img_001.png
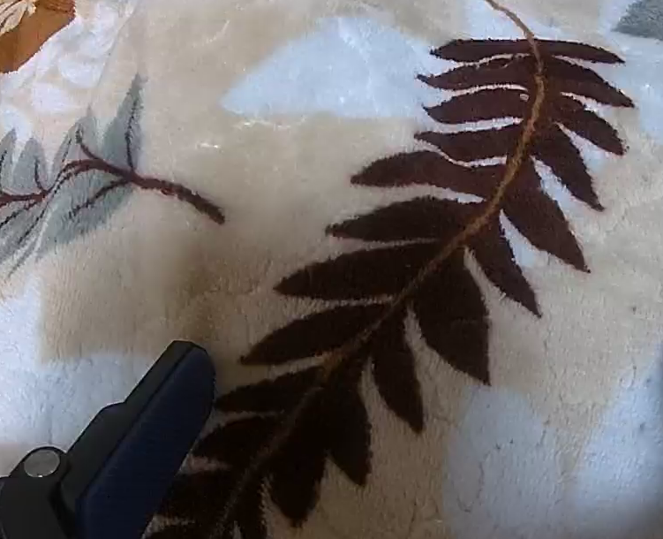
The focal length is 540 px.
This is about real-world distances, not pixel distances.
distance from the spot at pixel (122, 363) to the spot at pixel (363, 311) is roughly 5.6 centimeters
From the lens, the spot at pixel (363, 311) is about 11.4 centimeters away.
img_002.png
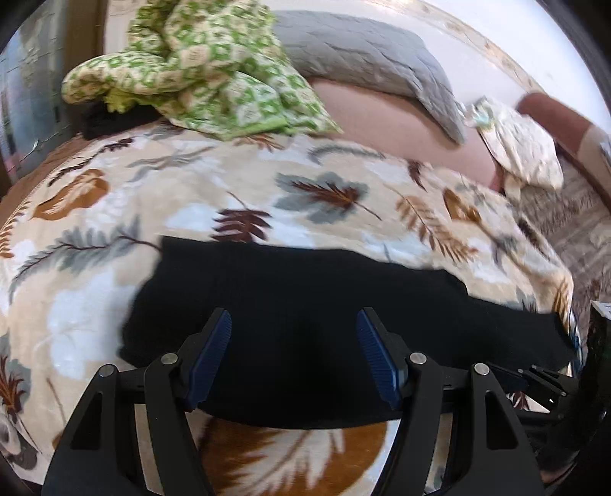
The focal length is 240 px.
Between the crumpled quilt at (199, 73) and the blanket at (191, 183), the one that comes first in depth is the blanket.
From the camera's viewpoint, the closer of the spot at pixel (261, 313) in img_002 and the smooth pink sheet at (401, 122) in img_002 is the spot at pixel (261, 313) in img_002.
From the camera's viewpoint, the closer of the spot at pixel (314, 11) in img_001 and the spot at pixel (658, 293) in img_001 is the spot at pixel (658, 293) in img_001.
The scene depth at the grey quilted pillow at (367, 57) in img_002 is 38.9 centimeters.
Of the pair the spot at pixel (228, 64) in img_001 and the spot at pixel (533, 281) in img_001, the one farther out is the spot at pixel (228, 64) in img_001.
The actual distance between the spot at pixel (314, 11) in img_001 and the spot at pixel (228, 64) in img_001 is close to 2.9 centimeters.
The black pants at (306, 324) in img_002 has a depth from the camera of 15.4 centimeters.
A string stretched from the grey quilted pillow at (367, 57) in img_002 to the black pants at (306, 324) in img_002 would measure 56.9 centimeters.
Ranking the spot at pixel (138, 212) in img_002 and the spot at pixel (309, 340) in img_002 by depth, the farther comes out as the spot at pixel (138, 212) in img_002.
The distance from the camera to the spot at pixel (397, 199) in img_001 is 12.4 centimeters.
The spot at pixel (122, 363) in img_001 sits 11.6 centimeters from the camera.
